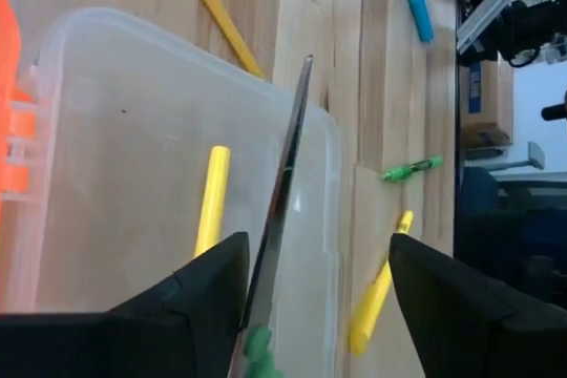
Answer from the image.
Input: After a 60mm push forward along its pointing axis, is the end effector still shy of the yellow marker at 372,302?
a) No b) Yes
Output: b) Yes
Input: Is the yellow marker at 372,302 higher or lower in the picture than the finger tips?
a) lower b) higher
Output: a) lower
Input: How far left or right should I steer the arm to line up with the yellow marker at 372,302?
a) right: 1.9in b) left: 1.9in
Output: a) right: 1.9in
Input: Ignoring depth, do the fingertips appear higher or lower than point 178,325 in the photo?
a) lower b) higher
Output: b) higher
